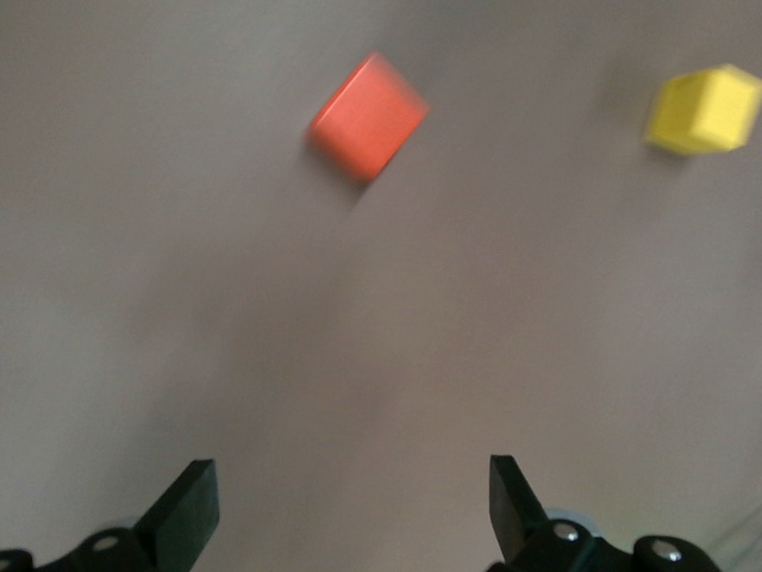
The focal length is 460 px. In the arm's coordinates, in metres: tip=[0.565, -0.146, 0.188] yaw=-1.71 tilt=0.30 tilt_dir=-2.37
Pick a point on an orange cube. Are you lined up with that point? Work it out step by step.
Orange cube: pixel (369, 116)
Where the gripper would land: (309, 312)
Gap right in the image ~ 0.040 m
Gap up in the image ~ 0.131 m
Image right, in the arm's axes = (cos(yaw), sin(yaw)) = (cos(-1.71), sin(-1.71)) = (-0.139, -0.990)
Image up, in the arm's axes = (-sin(yaw), cos(yaw)) = (0.990, -0.139)
Move = gap right * image right + gap up * image up = 0.040 * (-0.139, -0.990) + 0.131 * (0.990, -0.139) = (0.124, -0.058) m
Goal = tip + move = (0.565, -0.146) + (0.124, -0.058) = (0.689, -0.204) m
Length of the move = sqrt(0.124**2 + (-0.058)**2) = 0.137 m
Lined up (within 0.02 m)? 0.137 >= 0.02, so no
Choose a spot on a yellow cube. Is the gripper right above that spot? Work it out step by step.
Yellow cube: pixel (704, 110)
Where the gripper would land: (309, 312)
Gap right in the image ~ 0.301 m
Gap up in the image ~ 0.138 m
Image right, in the arm's axes = (cos(yaw), sin(yaw)) = (cos(-1.71), sin(-1.71)) = (-0.139, -0.990)
Image up, in the arm's axes = (-sin(yaw), cos(yaw)) = (0.990, -0.139)
Move = gap right * image right + gap up * image up = 0.301 * (-0.139, -0.990) + 0.138 * (0.990, -0.139) = (0.095, -0.317) m
Goal = tip + move = (0.565, -0.146) + (0.095, -0.317) = (0.660, -0.463) m
Length of the move = sqrt(0.095**2 + (-0.317)**2) = 0.331 m
Lined up (within 0.02 m)? 0.331 >= 0.02, so no
